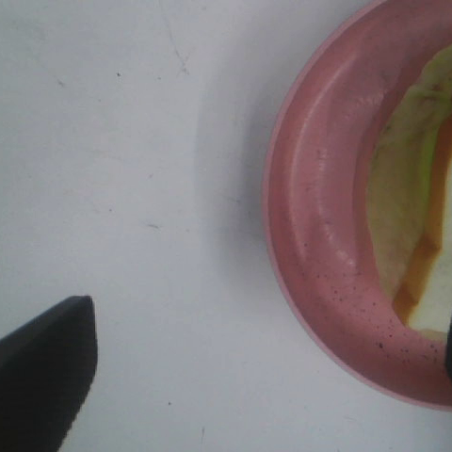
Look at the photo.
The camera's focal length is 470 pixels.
Quick one: lateral offset from the jaws to the round pink plate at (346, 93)? Use inches. right: 1.5 inches
if the hand moves 10 inches straight ahead, does it still fall short of the round pink plate
Yes or no? no
